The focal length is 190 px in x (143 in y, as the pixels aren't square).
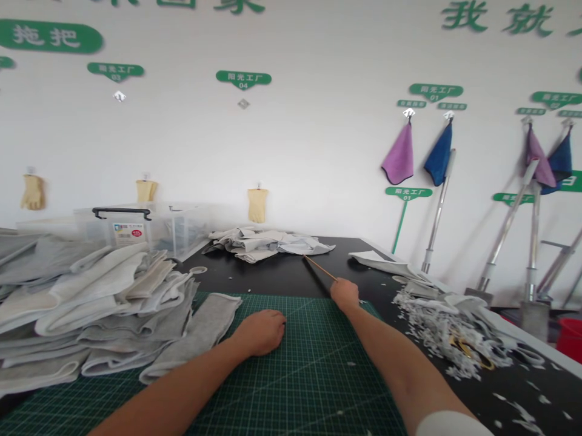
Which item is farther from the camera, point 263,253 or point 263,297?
point 263,253

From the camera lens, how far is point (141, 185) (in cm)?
126.4

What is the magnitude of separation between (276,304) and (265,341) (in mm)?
178

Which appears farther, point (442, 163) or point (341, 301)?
point (442, 163)

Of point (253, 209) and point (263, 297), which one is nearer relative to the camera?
point (263, 297)

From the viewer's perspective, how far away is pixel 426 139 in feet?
3.939

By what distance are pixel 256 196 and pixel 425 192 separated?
1188 millimetres

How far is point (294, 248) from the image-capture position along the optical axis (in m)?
0.963

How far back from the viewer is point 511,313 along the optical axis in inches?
72.15

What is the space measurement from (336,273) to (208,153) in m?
1.195

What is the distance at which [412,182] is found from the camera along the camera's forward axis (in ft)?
4.293

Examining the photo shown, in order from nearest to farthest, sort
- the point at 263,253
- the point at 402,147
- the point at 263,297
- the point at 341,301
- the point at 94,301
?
the point at 94,301, the point at 341,301, the point at 263,297, the point at 263,253, the point at 402,147

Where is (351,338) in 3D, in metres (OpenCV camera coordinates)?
(0.132, 0.353, 0.420)

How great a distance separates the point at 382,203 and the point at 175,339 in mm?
1401

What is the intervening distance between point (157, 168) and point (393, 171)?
5.138ft

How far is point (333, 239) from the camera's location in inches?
49.64

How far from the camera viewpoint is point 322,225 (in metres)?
1.337

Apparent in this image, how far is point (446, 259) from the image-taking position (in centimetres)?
156.9

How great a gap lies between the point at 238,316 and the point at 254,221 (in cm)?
93.1

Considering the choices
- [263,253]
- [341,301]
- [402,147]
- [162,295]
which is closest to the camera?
[162,295]

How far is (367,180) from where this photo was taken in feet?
4.239

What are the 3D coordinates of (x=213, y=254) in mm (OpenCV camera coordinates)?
(-414, 261, 969)

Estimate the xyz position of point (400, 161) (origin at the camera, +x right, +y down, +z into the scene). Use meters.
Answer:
(0.694, -0.475, 1.219)
